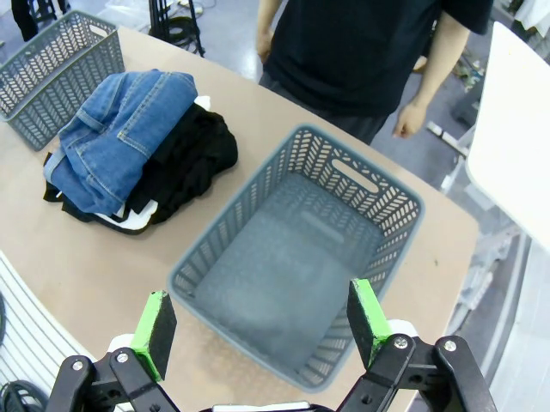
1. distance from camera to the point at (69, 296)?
~42.4 cm
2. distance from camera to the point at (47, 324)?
~41.3 cm
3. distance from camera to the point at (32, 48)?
~49.4 cm
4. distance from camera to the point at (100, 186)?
~37.7 cm
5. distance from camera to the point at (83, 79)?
~51.0 cm
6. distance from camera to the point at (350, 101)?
~70.6 cm
